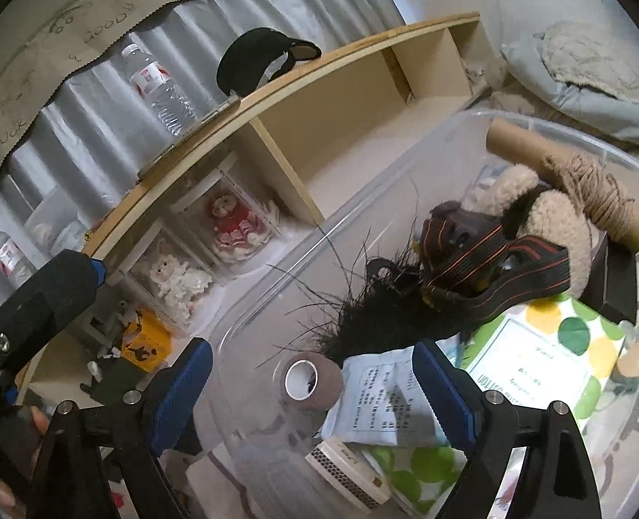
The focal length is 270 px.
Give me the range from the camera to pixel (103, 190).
It's roughly 48.0cm from the lens.
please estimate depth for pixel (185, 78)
52.1cm from the camera.
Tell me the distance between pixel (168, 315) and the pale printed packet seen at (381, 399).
It's about 46.3cm.
